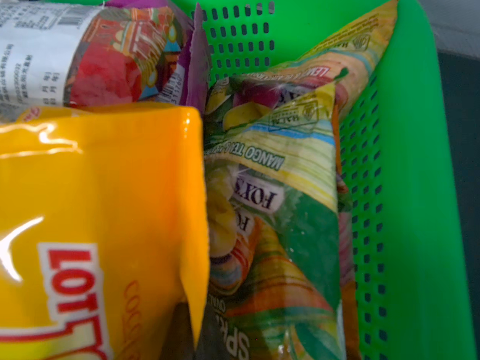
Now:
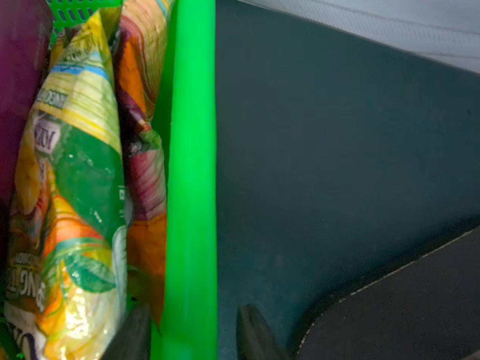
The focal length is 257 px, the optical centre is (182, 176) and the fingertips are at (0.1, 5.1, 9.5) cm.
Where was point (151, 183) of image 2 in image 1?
[344, 247]
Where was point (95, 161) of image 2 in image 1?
[325, 230]
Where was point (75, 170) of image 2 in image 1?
[305, 236]
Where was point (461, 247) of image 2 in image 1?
out of view
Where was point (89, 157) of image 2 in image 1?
[319, 226]
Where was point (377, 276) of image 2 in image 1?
out of view
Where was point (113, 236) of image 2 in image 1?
[337, 309]
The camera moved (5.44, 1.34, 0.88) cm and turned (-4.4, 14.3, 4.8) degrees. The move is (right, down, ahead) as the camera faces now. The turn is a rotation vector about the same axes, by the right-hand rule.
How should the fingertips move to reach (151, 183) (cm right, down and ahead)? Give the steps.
In image 1: (344, 247)
Lens distortion: small
With the camera's turn undone = (344, 247) rotated by (4.4, -14.3, -4.8) degrees = (267, 210)
Disparity in x = 267 - 151 = 116 px
Pixels from centre = 267 - 182 = 85 px
Depth = (focal length * move right - pixels from centre * move ahead) / disparity = (257 * 5.44 - 85 * 0.88) / 116 = (1398.08 - 74.8) / 116 = 1323.28 / 116 = 11.4 cm
Right of the camera = (x - centre x) * depth / focal length = (151 - 182) * 11.4 / 257 = -1.4 cm
Down from the camera = (y - centre y) * depth / focal length = (183 - 176) * 11.4 / 257 = 0.3 cm
Offset = (right, down, depth) - fingertips = (-1.4, 0.3, 11.4) - (0.1, 5.1, 9.5) = (-1.5, -4.8, 1.9) cm
Is that point where the fingertips would close? no
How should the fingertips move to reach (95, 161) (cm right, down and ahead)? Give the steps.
In image 1: (325, 230)
Lens distortion: small
With the camera's turn undone = (325, 230) rotated by (4.4, -14.3, -4.8) degrees = (252, 197)
Disparity in x = 252 - 95 = 157 px
Pixels from centre = 252 - 182 = 70 px
Depth = (focal length * move right - pixels from centre * move ahead) / disparity = (257 * 5.44 - 70 * 0.88) / 157 = (1398.08 - 61.6) / 157 = 1336.48 / 157 = 8.5 cm
Right of the camera = (x - centre x) * depth / focal length = (95 - 182) * 8.5 / 257 = -2.9 cm
Down from the camera = (y - centre y) * depth / focal length = (161 - 176) * 8.5 / 257 = -0.5 cm
Offset = (right, down, depth) - fingertips = (-2.9, -0.5, 8.5) - (0.1, 5.1, 9.5) = (-3.0, -5.6, -1.0) cm
Is that point where the fingertips would close? no
